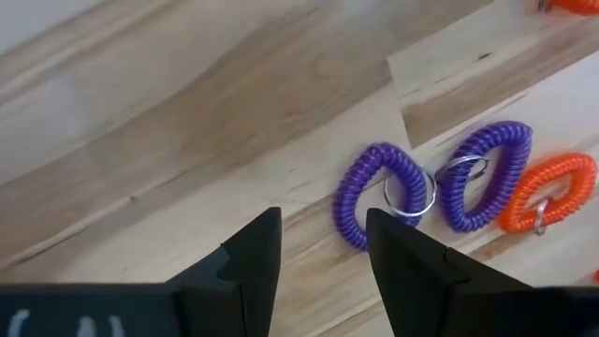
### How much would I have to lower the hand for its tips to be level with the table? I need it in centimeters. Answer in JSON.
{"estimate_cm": 3.2}

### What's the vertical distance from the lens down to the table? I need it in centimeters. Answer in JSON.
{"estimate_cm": 11.5}

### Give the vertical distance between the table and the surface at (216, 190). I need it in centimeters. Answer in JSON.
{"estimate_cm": 0.0}

